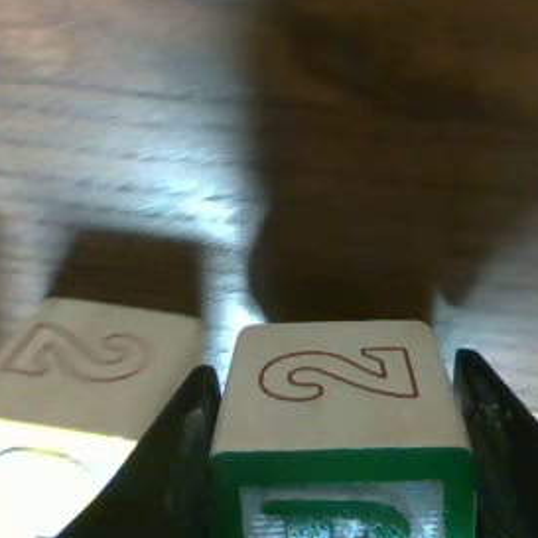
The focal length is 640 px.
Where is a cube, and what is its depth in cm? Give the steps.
Location: (341, 450)
Endpoints: (215, 431), (466, 431)
Size in pixels = 466 - 215 = 251 px
Real size ≈ 2.7 cm
Depth = focal length * real size / size in pixels = 640 * 2.7 / 251 = 6.9 cm
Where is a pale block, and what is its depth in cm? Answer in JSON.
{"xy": [48, 420], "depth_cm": 8.4}
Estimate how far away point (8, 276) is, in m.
0.111
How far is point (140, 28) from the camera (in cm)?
9.4
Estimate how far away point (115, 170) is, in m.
0.102
